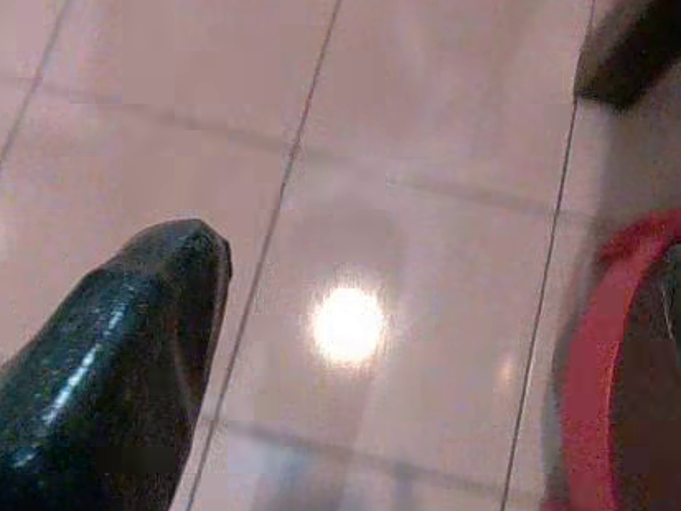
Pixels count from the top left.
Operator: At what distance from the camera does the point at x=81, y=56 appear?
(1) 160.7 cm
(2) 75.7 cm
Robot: 2
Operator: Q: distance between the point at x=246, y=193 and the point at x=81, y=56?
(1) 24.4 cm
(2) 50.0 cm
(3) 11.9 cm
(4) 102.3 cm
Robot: 1
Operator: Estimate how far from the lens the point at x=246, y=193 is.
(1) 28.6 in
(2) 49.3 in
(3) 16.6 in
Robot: 1
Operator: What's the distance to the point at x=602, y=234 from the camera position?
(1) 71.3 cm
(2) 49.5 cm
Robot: 1
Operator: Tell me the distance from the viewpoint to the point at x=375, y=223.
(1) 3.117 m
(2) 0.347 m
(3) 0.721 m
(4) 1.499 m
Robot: 3
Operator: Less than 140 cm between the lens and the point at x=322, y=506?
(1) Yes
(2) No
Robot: 1
